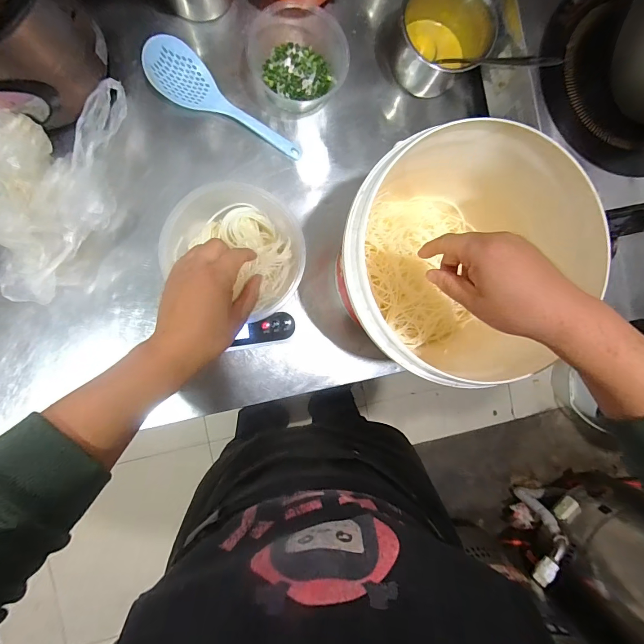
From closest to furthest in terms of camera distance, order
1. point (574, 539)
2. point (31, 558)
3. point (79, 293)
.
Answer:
point (31, 558)
point (79, 293)
point (574, 539)

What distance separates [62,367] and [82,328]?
0.201 ft

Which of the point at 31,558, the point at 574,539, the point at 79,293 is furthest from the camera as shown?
the point at 574,539

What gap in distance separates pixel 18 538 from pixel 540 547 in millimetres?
1723

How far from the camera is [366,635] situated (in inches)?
7.81

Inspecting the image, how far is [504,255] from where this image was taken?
28.2cm

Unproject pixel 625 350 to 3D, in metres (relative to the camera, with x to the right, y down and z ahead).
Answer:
(0.224, 0.021, 0.262)

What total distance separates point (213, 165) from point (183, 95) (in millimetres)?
106

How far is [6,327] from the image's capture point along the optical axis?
51.0 cm

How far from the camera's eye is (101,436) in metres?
0.29

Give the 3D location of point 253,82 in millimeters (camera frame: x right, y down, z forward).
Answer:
(-106, -371, 533)

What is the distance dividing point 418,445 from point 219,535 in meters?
1.22

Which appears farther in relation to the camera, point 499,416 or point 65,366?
point 499,416

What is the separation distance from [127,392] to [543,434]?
164.7cm

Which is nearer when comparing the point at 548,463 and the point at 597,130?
the point at 597,130

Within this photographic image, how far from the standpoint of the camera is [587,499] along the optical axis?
1.31 m

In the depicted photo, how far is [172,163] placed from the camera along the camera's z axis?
0.54 meters

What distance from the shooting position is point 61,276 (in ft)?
1.66

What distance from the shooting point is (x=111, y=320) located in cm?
53.4

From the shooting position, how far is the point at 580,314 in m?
0.27

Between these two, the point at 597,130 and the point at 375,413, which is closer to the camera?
the point at 597,130

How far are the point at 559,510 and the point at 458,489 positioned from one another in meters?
0.35

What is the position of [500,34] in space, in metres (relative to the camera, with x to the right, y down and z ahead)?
(0.256, -0.412, 0.485)
